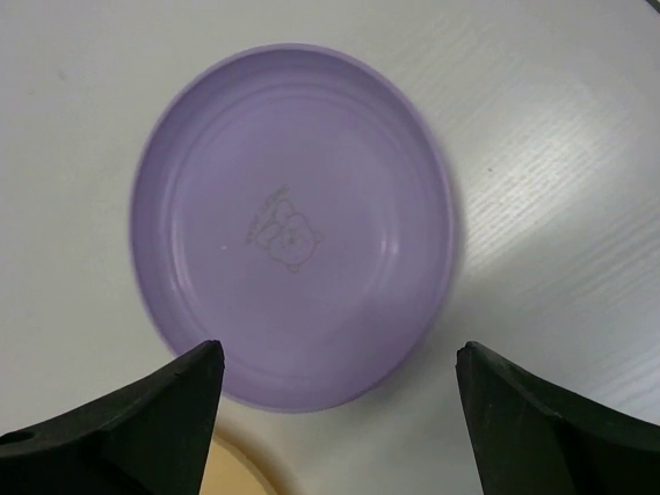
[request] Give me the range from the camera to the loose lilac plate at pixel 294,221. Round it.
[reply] Maybe 0.27 metres.
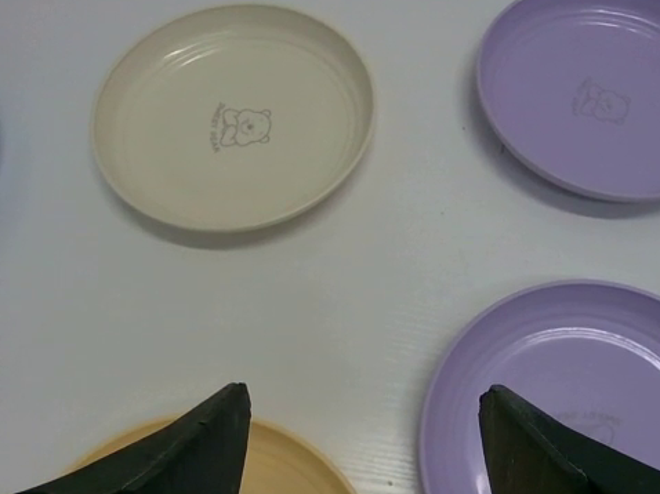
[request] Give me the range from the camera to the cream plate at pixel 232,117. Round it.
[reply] Maybe 0.40 metres.
